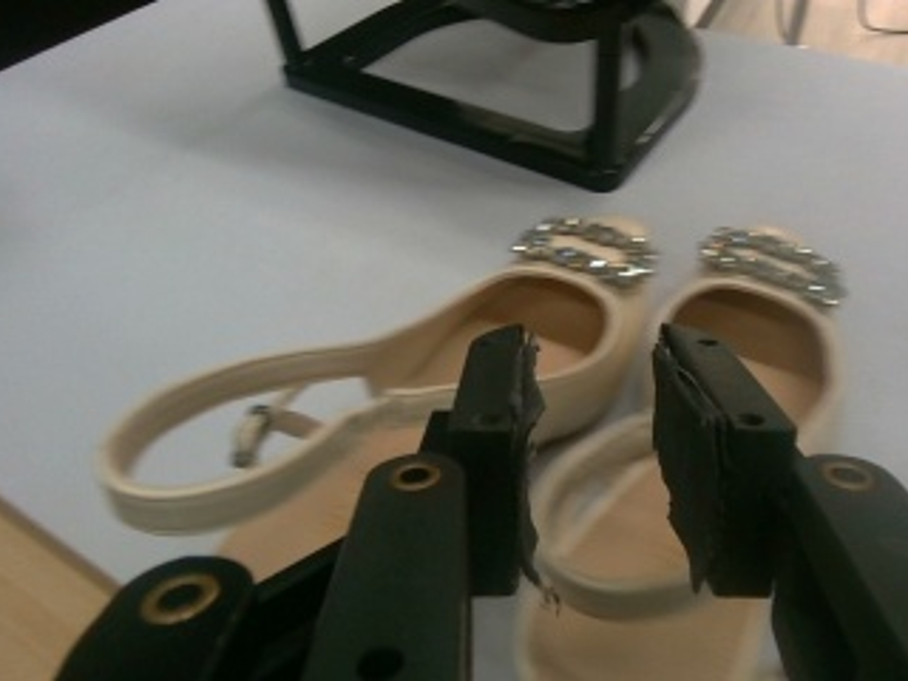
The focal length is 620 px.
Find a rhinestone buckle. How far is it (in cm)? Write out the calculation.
Position in the image: (622, 273)
Endpoints: (525, 231), (654, 268)
Size in the image = √((654 − 525)² + (268 − 231)²) = 134 px
True size ≈ 5.7 cm
Depth = focal length × true size / size in the image = 620 × 5.7 / 134 = 26.4 cm
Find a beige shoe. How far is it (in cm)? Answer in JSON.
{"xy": [568, 290], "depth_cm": 25.0}
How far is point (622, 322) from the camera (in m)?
0.237
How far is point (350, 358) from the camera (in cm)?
19.3
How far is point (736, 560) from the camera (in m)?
0.078
